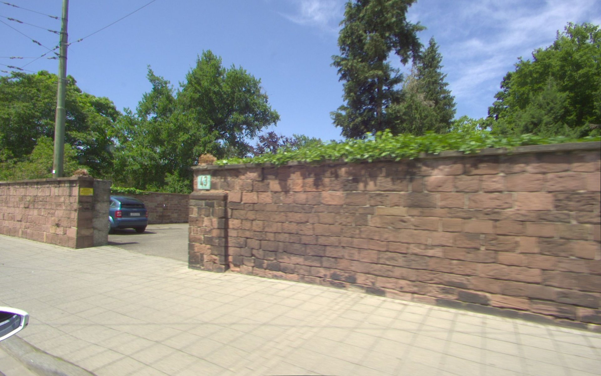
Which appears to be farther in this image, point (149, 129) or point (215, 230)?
point (149, 129)

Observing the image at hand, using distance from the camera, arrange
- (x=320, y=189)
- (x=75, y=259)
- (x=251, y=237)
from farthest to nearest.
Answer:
(x=75, y=259) > (x=251, y=237) > (x=320, y=189)

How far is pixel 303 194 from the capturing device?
521 cm

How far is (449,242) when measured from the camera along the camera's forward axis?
4.03m

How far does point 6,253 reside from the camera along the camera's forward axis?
7.81 metres

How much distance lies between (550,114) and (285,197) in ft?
57.9

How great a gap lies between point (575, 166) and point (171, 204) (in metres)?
20.0

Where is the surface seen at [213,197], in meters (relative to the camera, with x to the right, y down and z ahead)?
(-1.74, 0.08, 6.10)

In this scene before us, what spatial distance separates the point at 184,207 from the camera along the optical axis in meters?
20.7

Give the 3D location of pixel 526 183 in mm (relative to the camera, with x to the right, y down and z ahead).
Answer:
(2660, -117, 3624)

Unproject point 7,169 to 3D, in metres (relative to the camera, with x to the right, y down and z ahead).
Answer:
(-12.66, -0.98, 13.24)

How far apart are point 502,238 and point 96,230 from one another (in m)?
10.1

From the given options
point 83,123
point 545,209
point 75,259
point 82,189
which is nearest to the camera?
point 545,209

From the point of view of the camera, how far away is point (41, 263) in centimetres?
682

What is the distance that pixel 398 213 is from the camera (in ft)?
14.4

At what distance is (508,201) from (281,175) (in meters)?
3.36

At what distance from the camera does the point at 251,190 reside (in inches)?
228

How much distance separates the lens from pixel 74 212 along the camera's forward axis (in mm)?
8808

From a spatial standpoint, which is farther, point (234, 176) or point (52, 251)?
point (52, 251)

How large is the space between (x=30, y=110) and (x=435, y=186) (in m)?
31.7

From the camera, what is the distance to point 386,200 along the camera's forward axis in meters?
4.49

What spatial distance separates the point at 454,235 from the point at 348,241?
148cm

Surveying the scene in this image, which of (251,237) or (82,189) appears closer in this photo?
(251,237)
